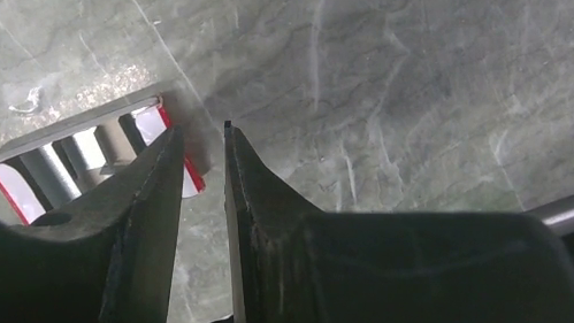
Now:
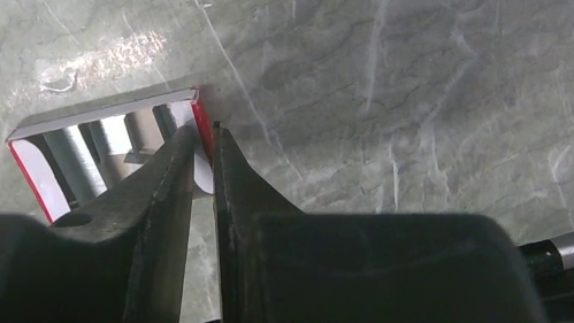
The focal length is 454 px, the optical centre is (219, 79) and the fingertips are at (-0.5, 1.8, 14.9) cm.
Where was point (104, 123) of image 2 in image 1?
[76, 138]
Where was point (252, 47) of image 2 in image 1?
[202, 58]
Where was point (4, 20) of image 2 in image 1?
out of view
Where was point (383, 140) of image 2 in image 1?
[334, 137]
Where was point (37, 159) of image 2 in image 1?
[17, 181]
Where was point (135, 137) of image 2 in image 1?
[107, 149]
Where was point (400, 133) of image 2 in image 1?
[349, 130]
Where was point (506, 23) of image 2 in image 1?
[432, 20]
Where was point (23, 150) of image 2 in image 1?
[3, 173]
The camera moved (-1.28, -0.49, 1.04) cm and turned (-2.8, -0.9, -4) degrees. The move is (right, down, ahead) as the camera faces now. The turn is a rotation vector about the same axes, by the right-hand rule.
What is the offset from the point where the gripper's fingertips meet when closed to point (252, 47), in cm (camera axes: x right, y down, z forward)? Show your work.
In image 1: (202, 58)
Lens distortion: small
Without the rotation = (202, 58) rotated by (2.8, 0.9, 4) degrees = (211, 35)
Disparity in x = 211 - 252 = -41 px
Pixels from centre = 211 - 219 = -8 px
Depth = (focal length · move right - pixels from centre · move ahead) / disparity = (454 · (-1.28) - (-8) · 1.04) / (-41) = (-581.12 - (-8.32)) / (-41) = -572.8 / (-41) = 14.0 cm
Right of the camera = (x - centre x) · depth / focal length = (252 - 219) · 14.0 / 454 = 1.0 cm
Down from the camera = (y - centre y) · depth / focal length = (47 - 79) · 14.0 / 454 = -1.0 cm
Offset = (right, down, depth) - fingertips = (1.0, -1.0, 14.0) - (-0.5, 1.8, 14.9) = (1.5, -2.8, -0.9) cm
Would the fingertips close on that exact spot? no
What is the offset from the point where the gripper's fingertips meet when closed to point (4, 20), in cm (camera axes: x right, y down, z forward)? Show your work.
In image 1: out of view, so can't triangulate
Depth ≈ 14.3 cm
Right of the camera = (x - centre x) · depth / focal length = (4 - 219) · 14.3 / 454 = -6.8 cm
Down from the camera = (y - centre y) · depth / focal length = (20 - 79) · 14.3 / 454 = -1.9 cm
Offset = (right, down, depth) - fingertips = (-6.8, -1.9, 14.3) - (-0.5, 1.8, 14.9) = (-6.3, -3.7, -0.6) cm
Would the fingertips close on that exact spot? no
